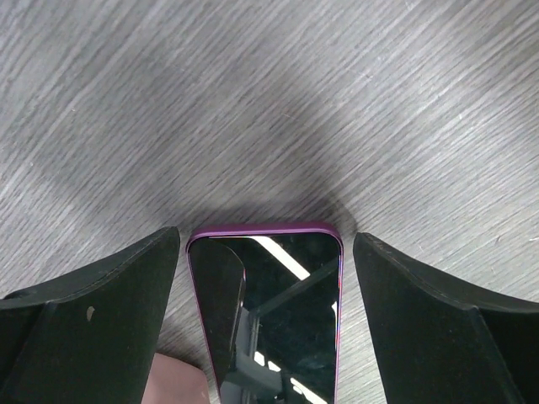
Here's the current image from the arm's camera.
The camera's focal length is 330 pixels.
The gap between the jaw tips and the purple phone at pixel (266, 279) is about 2.1 centimeters.
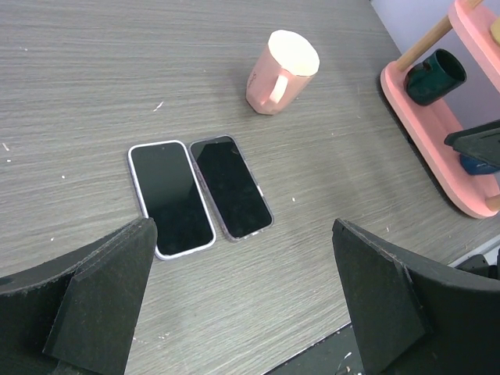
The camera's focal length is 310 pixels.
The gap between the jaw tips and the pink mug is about 32.4 centimeters.
